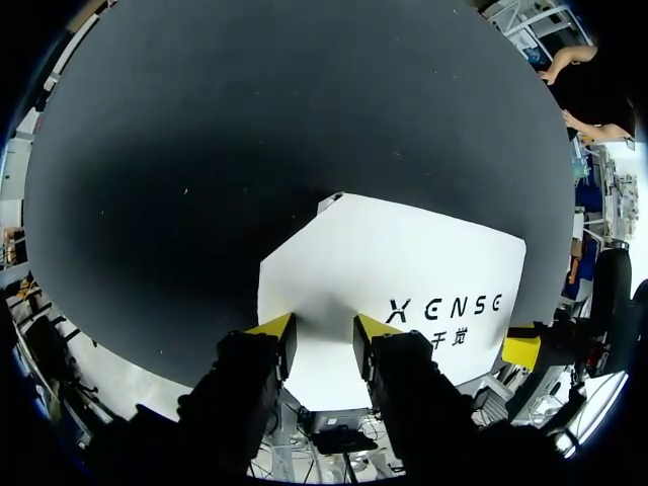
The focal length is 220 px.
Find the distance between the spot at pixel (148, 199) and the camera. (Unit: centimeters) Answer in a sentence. Along the camera's viewing axis, the spot at pixel (148, 199) is 11.8 centimeters out.
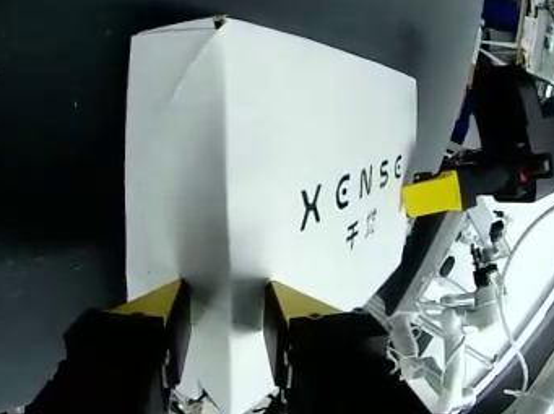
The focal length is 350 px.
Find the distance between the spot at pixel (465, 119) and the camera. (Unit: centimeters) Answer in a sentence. Along the camera's viewing axis, the spot at pixel (465, 119) is 391.1 centimeters out.
